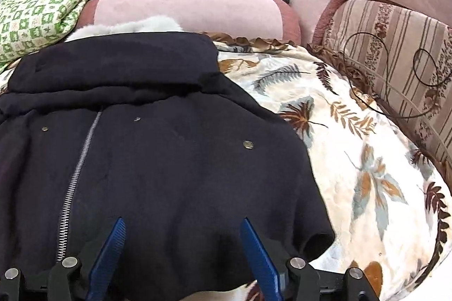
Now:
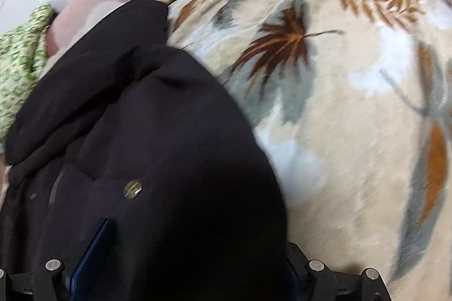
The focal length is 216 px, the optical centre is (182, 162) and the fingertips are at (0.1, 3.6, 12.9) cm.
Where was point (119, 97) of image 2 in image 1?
[187, 96]
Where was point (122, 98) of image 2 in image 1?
[190, 98]
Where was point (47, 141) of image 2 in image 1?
[92, 90]
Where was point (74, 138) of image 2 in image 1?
[124, 102]
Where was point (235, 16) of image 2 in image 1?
[267, 90]
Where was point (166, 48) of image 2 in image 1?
[238, 87]
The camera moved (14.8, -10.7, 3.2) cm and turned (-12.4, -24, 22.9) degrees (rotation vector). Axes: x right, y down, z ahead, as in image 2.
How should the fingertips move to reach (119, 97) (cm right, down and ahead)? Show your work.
Match in image 1: (187, 96)
Lens distortion: small
Without the rotation = (187, 96) rotated by (12.4, 24, -22.9) degrees = (244, 17)
Disparity in x = 244 - 119 = 125 px
Pixels from centre = 244 - 182 = 62 px
Depth = (focal length · move right - pixels from centre · move ahead) / disparity = (216 · 14.8 - 62 · 3.2) / 125 = (3196.8 - 198.4) / 125 = 2998.4 / 125 = 24.0 cm
Right of the camera ≈ -7.4 cm
Down from the camera ≈ -7.7 cm
From the fingertips = (right, down, depth) - fingertips = (-7.4, -7.7, 24.0) - (0.1, 3.6, 12.9) = (-7.5, -11.3, 11.1) cm
Between the fingers? no
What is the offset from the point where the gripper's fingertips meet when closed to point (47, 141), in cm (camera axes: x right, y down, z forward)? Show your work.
Match in image 1: (92, 90)
Lens distortion: too large to triangulate
Depth ≈ 28.2 cm
Right of the camera ≈ -20.6 cm
Down from the camera ≈ -3.2 cm
From the fingertips = (right, down, depth) - fingertips = (-20.6, -3.2, 28.2) - (0.1, 3.6, 12.9) = (-20.7, -6.8, 15.3) cm
Between the fingers? no
